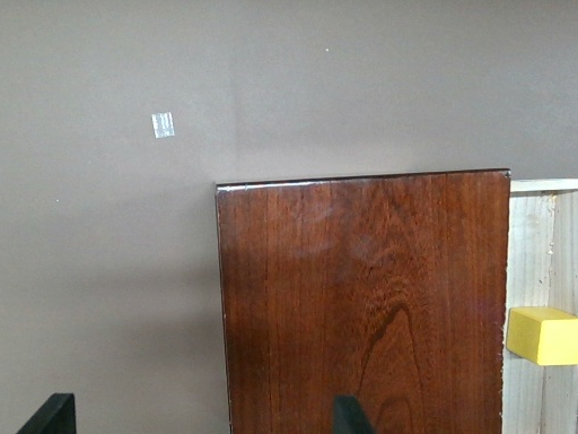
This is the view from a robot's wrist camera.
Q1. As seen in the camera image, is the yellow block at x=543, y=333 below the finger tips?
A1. no

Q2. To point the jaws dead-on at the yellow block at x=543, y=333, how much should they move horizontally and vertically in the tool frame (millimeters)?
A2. right 330 millimeters / down 59 millimeters

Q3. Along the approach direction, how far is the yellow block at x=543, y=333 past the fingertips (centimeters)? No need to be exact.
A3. 28 centimeters

